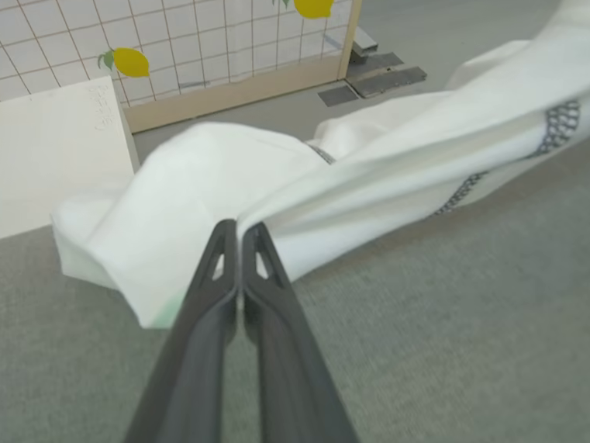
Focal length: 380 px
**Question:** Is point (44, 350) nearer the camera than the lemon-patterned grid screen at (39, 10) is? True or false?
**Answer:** True.

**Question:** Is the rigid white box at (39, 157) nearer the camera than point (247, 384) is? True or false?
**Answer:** False.

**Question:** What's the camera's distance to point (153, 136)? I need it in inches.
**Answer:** 27.8 in.

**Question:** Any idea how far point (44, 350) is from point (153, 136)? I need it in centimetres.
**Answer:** 62.2 cm.

